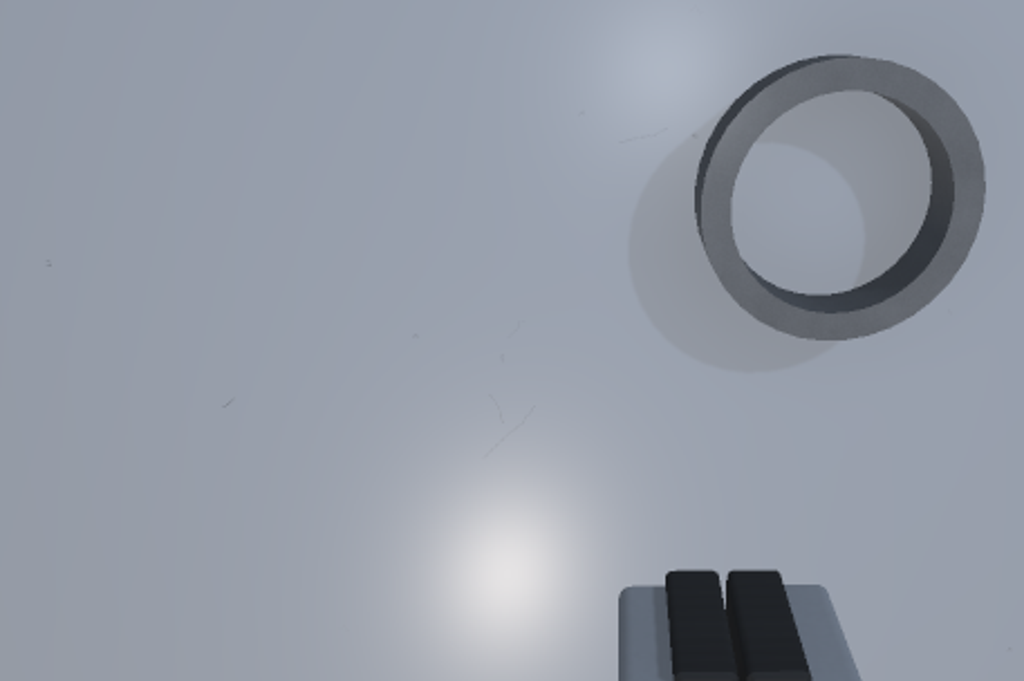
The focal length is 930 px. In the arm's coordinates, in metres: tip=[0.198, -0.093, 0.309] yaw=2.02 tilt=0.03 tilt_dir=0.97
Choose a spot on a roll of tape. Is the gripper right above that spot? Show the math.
Roll of tape: pixel (926, 249)
Spot straight below the gripper: (640, 205)
Gap right in the picture: about 0.101 m
Gap up in the picture: about -0.016 m
Picture right, in the arm's axes = (cos(yaw), sin(yaw)) = (cos(2.02), sin(2.02)) = (-0.434, 0.901)
Picture up, in the arm's axes = (-sin(yaw), cos(yaw)) = (-0.901, -0.434)
Move = gap right * picture right + gap up * picture up = 0.101 * (-0.434, 0.901) + (-0.016) * (-0.901, -0.434) = (-0.029, 0.098) m
Target = tip + move = (0.198, -0.093) + (-0.029, 0.098) = (0.169, 0.005) m
Length of the move = sqrt((-0.029)^2 + 0.098^2) = 0.102 m
Lined up (within 0.02 m)? 0.102 >= 0.02, so no
